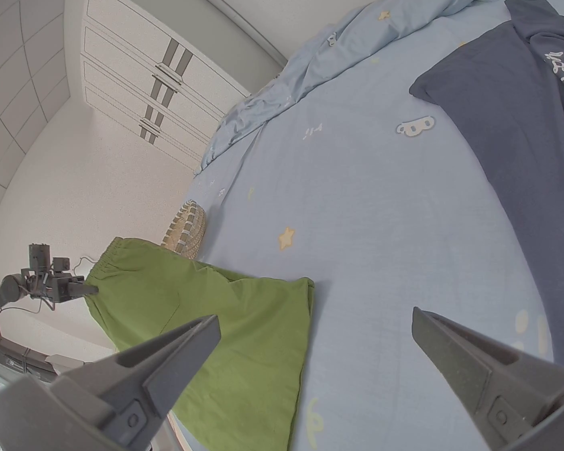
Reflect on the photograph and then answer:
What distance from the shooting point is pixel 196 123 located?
1649mm

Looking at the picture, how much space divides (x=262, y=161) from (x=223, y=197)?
0.180m

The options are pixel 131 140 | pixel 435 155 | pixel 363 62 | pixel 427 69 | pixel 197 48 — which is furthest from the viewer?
pixel 131 140

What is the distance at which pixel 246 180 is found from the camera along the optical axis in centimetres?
55.4

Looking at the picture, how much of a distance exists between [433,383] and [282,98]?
0.750 meters

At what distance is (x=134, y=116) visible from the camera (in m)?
1.755

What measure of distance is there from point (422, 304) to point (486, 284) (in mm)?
53

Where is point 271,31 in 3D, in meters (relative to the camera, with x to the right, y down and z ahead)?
(-0.125, -1.434, 1.185)

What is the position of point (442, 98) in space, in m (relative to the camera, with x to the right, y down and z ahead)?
(0.193, -0.156, 0.181)

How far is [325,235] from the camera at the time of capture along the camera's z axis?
0.254 meters

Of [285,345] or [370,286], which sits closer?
[370,286]

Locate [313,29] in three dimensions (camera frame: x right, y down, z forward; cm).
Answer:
(17.8, -136.7, 109.2)

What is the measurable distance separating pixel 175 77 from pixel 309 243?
1.657 metres

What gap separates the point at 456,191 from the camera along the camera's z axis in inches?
5.88

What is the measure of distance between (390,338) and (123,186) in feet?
10.286

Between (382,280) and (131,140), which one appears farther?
(131,140)

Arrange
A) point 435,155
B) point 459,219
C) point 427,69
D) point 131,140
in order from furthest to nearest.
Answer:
point 131,140, point 427,69, point 435,155, point 459,219

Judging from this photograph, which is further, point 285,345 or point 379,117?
point 379,117

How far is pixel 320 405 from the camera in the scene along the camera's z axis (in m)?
0.160

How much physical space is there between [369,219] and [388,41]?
0.477 m

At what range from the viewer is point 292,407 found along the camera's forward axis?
0.174 meters

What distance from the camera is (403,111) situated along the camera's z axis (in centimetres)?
23.8

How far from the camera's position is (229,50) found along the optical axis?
45.10 inches
